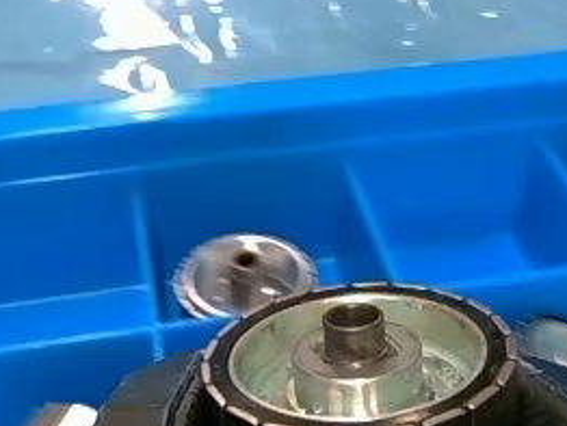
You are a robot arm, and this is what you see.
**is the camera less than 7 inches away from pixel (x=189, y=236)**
No

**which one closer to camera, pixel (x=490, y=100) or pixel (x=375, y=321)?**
Going with pixel (x=375, y=321).

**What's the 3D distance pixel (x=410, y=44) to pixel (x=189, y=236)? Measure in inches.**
approx 6.5 inches

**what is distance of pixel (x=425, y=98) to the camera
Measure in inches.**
I'd say 8.3 inches.

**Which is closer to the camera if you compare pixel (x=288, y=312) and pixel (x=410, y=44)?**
Pixel (x=288, y=312) is closer.

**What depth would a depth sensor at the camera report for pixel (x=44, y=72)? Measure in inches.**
The camera is 12.9 inches from pixel (x=44, y=72).

